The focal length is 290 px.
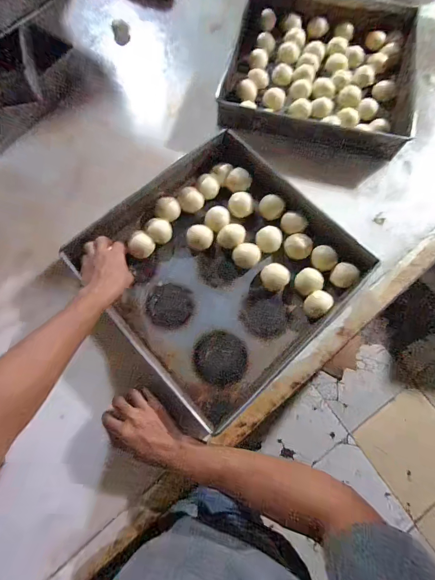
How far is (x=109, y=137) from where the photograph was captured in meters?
0.723

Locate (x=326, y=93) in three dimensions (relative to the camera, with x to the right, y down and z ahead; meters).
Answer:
(0.257, -0.464, 0.666)

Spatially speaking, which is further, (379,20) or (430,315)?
(430,315)

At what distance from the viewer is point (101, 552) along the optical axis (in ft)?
1.430

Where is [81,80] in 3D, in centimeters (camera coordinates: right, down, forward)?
(-31.7, -48.8, 65.4)

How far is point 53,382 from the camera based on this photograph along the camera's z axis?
354 millimetres

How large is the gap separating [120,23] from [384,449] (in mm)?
1775

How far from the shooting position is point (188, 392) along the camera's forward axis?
49.1 centimetres

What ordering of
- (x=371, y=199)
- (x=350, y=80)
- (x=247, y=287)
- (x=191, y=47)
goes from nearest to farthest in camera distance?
(x=247, y=287) → (x=371, y=199) → (x=350, y=80) → (x=191, y=47)

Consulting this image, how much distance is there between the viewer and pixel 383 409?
4.393ft

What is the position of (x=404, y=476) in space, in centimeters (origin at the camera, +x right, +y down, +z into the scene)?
(79.4, 79.0, 126.7)

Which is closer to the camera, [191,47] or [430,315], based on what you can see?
[191,47]

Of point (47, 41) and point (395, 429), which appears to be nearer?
point (47, 41)

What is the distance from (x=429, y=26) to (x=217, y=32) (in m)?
0.540

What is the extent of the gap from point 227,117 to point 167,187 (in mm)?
220

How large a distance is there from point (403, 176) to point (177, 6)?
2.423 ft

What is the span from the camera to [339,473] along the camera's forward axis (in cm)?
126.7

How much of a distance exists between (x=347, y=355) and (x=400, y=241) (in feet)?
3.009

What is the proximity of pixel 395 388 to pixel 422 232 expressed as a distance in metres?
1.024

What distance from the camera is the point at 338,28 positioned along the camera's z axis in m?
0.710

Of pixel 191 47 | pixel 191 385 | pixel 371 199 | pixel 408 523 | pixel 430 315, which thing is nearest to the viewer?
pixel 191 385

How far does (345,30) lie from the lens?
0.708m

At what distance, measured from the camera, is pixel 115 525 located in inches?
17.57
